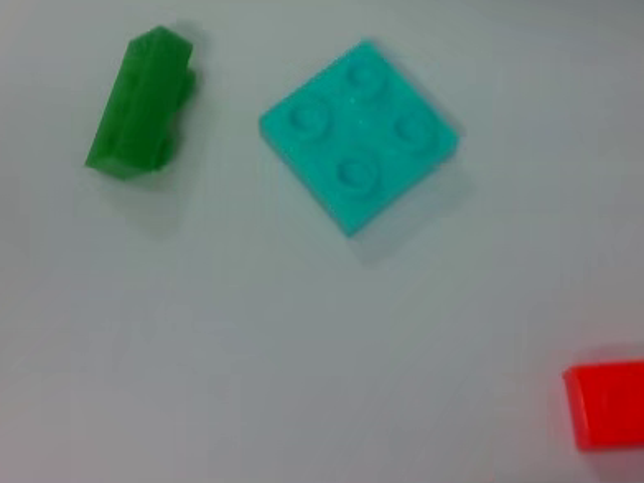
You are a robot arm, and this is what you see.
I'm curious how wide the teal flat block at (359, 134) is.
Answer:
That'd be about 0.034 meters.
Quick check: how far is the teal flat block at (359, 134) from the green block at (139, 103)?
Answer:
They're about 0.048 meters apart.
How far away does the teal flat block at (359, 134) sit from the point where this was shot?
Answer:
Roughly 0.216 meters from the viewpoint.
